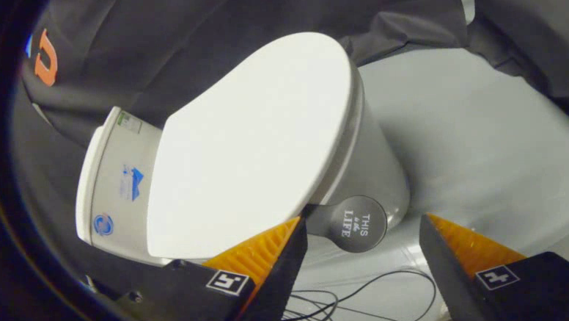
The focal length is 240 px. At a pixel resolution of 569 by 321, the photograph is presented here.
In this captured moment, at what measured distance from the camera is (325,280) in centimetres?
48.7

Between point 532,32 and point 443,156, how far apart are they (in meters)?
0.384

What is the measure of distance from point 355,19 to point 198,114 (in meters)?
0.779

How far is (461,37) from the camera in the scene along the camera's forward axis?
534 millimetres

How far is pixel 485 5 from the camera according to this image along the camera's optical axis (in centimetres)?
27.6

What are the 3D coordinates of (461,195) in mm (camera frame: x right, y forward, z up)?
(340, 371, -95)

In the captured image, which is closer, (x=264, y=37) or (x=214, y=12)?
(x=214, y=12)

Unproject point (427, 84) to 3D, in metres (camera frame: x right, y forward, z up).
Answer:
(0.410, 0.562, 0.253)

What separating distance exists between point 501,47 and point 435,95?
0.269 meters

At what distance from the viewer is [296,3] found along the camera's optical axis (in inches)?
28.00

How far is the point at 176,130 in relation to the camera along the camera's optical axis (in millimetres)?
446

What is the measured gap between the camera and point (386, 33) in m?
0.739

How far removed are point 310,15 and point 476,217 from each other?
0.944 metres

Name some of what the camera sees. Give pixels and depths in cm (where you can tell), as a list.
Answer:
- toilet bowl (372, 167)
- toilet lid (251, 145)
- floor (508, 153): 32.6 cm
- tank (119, 182)
- round grey knob (354, 224)

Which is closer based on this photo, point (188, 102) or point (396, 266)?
point (396, 266)

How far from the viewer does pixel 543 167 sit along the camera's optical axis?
9.92 inches

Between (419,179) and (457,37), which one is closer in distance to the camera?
(419,179)

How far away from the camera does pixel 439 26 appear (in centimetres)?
56.4
